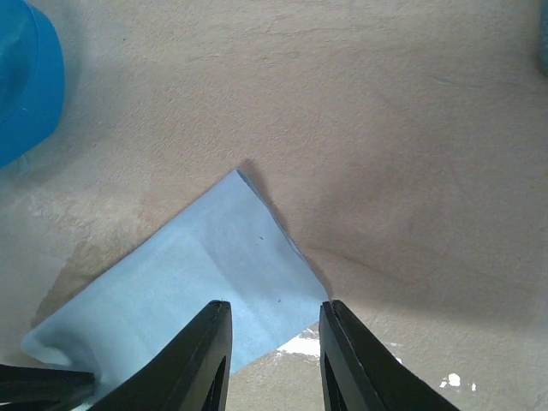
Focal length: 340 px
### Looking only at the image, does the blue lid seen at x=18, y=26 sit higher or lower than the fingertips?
higher

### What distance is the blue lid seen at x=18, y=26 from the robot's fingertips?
149 mm

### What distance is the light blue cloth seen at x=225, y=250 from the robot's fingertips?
47 mm

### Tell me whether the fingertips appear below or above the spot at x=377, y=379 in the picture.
above

